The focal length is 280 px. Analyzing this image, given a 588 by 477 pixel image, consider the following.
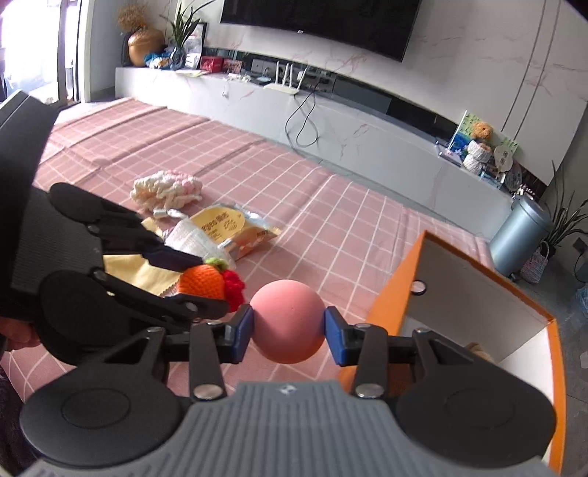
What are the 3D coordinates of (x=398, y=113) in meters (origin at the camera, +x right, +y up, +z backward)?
(0.623, 0.777, -1.357)

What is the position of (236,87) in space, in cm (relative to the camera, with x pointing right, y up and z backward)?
(-32.3, 96.0, -141.4)

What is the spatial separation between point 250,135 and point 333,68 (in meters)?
1.170

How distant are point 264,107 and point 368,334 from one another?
1584 mm

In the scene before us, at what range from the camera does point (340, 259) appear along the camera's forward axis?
1.168 ft

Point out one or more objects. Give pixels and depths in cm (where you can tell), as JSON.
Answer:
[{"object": "pink ball", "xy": [289, 319], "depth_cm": 14.6}, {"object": "orange box", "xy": [389, 293]}]

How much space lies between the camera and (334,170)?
4.690 feet

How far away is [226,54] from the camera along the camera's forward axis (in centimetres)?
155.3

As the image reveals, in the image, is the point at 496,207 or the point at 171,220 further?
the point at 496,207

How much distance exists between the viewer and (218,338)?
108 millimetres

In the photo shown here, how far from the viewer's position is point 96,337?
92mm

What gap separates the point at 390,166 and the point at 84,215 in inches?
56.40

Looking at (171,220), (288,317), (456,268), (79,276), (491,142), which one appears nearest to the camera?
(79,276)

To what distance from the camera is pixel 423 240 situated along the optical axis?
24.1 centimetres

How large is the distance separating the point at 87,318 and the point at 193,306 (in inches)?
2.91

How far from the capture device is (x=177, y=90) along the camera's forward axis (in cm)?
156.5

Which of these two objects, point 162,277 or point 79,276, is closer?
point 79,276

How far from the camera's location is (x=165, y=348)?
0.090 m
